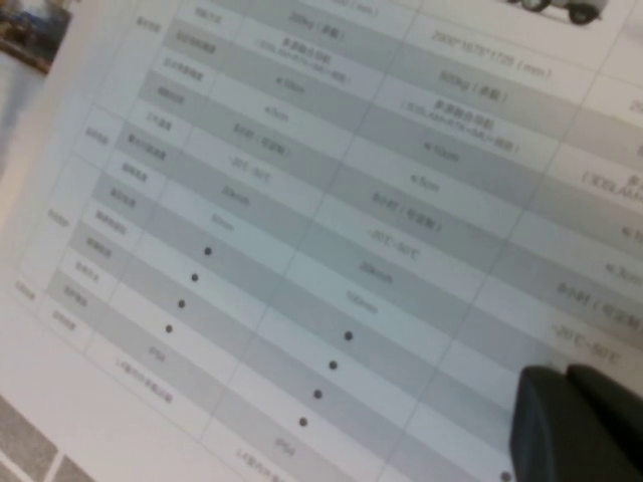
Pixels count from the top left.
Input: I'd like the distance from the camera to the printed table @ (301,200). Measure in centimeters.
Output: 14.8 cm
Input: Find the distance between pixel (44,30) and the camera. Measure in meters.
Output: 0.189 m
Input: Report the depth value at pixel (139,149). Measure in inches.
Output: 6.6 in
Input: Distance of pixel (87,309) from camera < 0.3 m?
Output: yep
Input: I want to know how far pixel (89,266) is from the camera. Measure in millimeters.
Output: 171 mm
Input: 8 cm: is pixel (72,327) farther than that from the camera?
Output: yep
